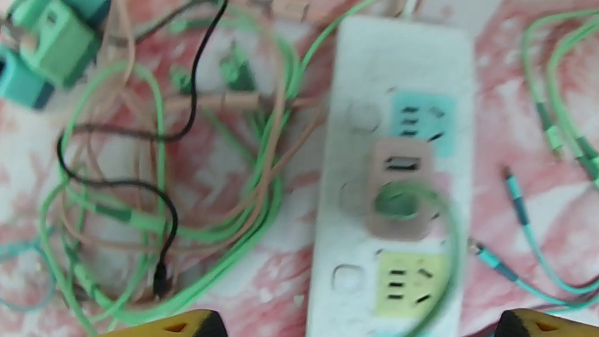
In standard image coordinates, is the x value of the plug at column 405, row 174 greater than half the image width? yes
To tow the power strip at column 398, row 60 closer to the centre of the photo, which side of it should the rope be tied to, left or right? left
